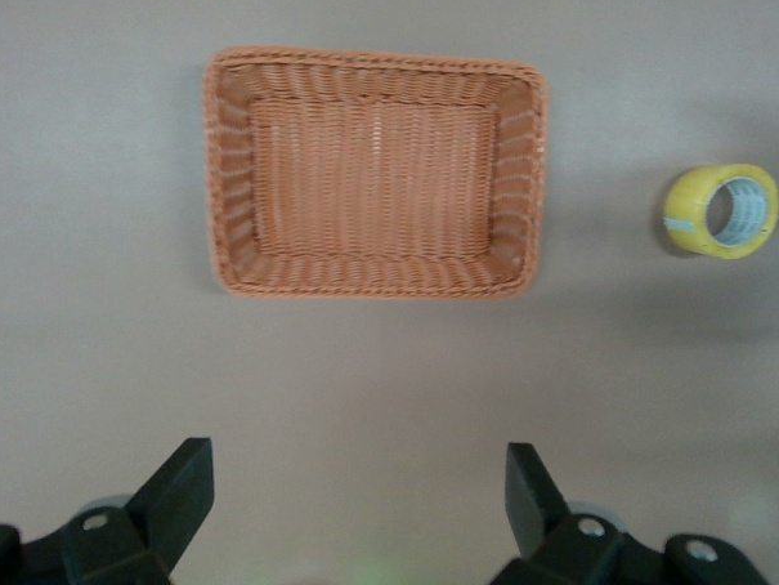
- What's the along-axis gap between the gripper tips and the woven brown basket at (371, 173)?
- 41.6 cm more.
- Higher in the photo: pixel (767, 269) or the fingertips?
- Pixel (767, 269) is higher in the photo.
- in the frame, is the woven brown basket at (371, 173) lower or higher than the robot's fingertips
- In the frame, the woven brown basket at (371, 173) appears higher than the robot's fingertips.
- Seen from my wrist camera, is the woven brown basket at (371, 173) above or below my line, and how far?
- It's 14.9 cm up.
